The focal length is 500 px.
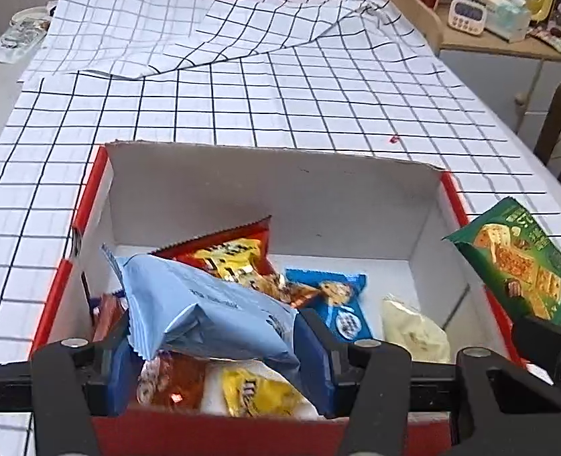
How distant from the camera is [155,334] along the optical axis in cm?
12.6

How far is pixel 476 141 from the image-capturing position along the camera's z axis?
65.6 centimetres

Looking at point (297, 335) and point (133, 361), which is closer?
point (133, 361)

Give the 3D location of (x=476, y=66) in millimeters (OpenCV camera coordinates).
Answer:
(397, -313, 911)

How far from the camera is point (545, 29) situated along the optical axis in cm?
107.7

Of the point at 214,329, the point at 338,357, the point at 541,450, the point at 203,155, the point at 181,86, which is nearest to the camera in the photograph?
the point at 541,450

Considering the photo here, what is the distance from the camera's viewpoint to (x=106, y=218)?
1.250 ft

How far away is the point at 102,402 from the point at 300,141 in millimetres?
527

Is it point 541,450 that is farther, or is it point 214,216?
point 214,216

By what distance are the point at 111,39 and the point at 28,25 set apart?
179mm

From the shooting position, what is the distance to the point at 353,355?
0.107 metres

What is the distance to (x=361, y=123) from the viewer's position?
2.128ft

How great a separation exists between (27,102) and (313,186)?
418mm

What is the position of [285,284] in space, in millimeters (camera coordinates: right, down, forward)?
(4, 42, 373)

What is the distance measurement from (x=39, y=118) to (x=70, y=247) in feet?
1.153

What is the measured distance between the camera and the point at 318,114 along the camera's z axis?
2.141 ft

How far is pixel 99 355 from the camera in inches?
3.99

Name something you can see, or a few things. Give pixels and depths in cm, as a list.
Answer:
- red box (280, 436): 23.9 cm
- blue packet (206, 311): 13.5 cm
